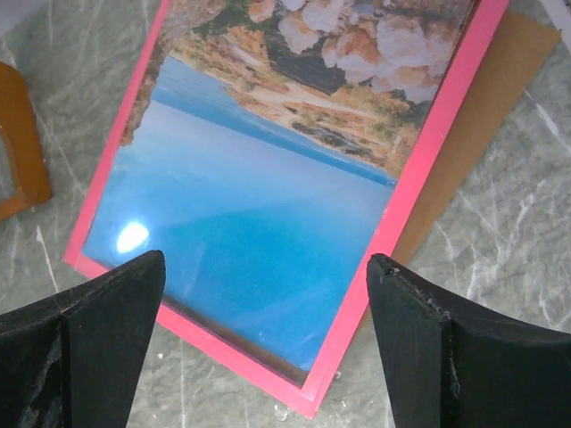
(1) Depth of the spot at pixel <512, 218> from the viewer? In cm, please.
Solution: about 33.7 cm
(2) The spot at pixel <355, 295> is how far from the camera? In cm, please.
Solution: about 34.7 cm
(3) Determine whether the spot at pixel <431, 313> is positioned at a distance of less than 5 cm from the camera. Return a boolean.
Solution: false
